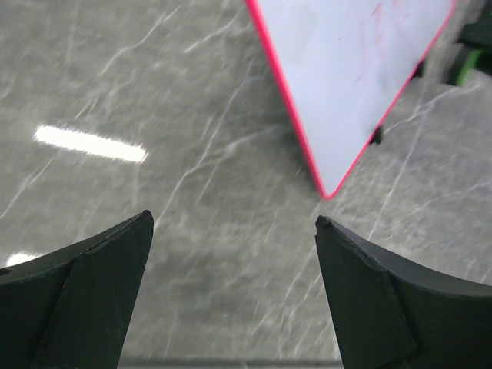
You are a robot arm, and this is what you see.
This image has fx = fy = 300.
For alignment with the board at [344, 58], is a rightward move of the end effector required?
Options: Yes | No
Yes
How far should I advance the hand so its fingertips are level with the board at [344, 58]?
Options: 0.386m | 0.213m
0.213m
